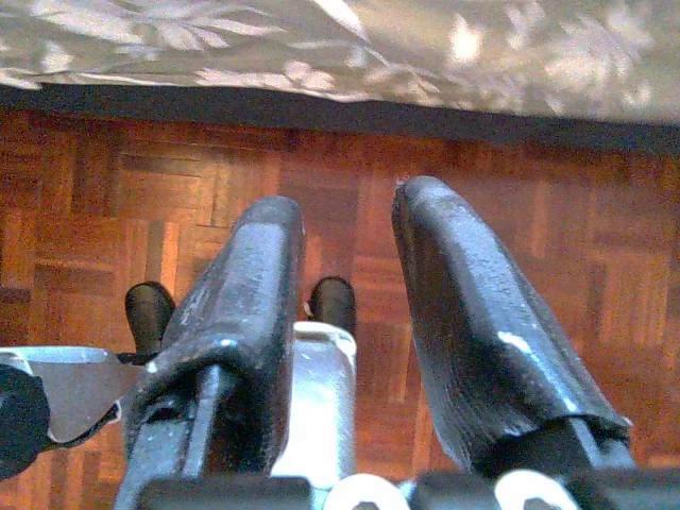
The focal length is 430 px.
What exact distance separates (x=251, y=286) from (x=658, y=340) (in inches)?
33.34

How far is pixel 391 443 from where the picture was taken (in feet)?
2.281

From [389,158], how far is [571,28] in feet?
1.107

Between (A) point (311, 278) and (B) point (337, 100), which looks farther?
(A) point (311, 278)

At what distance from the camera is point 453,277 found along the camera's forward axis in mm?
64

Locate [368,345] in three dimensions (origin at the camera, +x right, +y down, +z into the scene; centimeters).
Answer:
(5.0, 15.5, 69.0)

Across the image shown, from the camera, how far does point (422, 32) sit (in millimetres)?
361

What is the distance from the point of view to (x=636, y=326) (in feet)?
2.276

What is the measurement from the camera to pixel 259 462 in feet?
0.223

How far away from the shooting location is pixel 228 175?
0.682 meters

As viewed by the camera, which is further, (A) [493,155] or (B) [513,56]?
(A) [493,155]

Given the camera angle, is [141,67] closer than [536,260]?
Yes

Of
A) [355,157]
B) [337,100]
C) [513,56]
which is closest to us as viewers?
[513,56]

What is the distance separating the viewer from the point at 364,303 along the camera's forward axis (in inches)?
27.10

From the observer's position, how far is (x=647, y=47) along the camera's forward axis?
0.386m

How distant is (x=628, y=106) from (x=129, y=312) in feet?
2.405

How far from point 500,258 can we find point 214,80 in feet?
1.521

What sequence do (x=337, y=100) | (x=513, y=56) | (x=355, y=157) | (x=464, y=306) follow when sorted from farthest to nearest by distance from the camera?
(x=355, y=157) → (x=337, y=100) → (x=513, y=56) → (x=464, y=306)

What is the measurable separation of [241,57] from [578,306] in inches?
24.90

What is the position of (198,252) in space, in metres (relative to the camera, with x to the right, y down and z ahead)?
(-0.226, 0.003, 0.686)

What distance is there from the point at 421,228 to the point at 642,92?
1.692 ft

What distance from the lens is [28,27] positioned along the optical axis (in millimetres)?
375

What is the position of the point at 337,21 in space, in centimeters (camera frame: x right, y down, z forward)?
(0.0, -18.8, 34.6)
